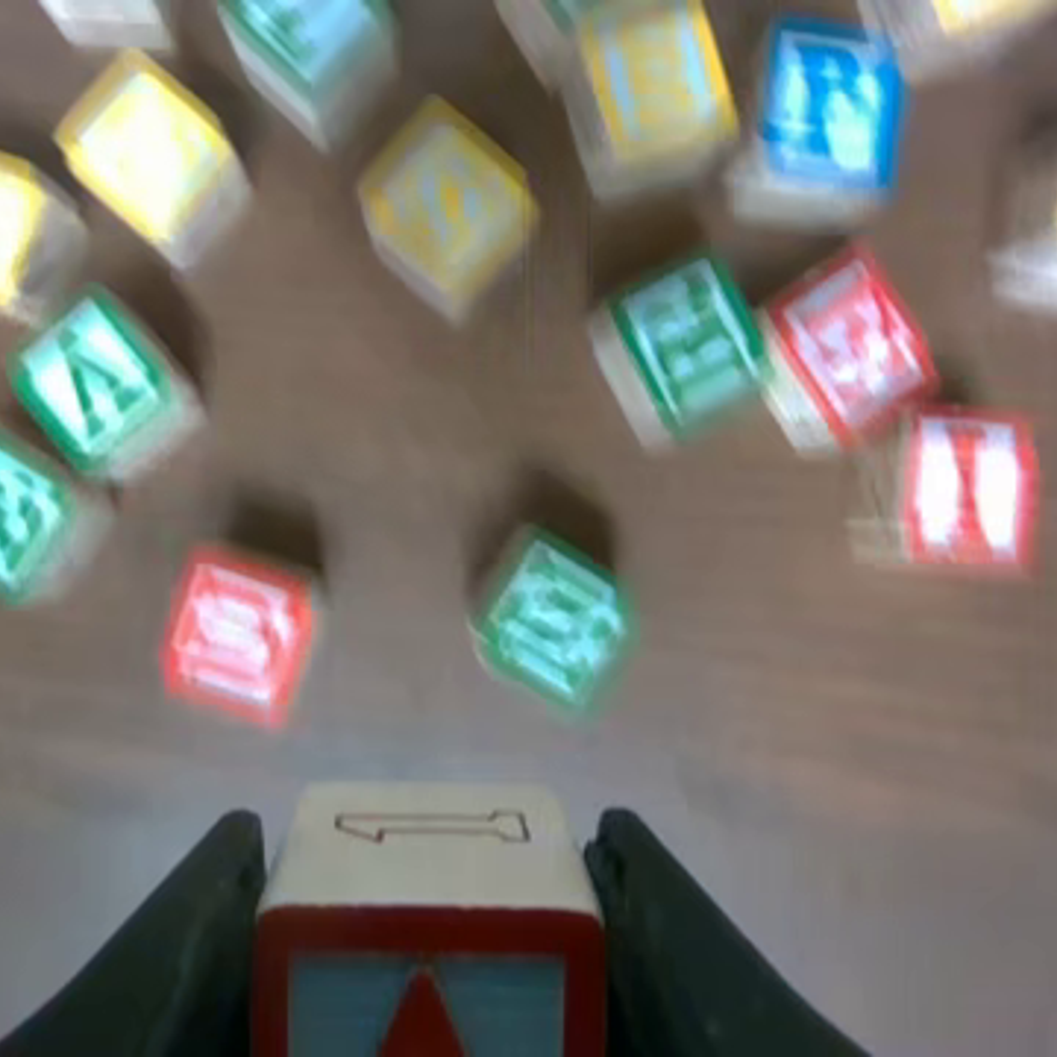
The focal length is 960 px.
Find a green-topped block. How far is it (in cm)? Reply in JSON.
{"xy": [553, 626], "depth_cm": 22.6}
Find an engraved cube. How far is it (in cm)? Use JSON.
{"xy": [142, 136], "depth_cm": 22.4}
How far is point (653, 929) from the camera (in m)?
0.071
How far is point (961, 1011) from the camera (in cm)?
25.6
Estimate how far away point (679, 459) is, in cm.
25.4
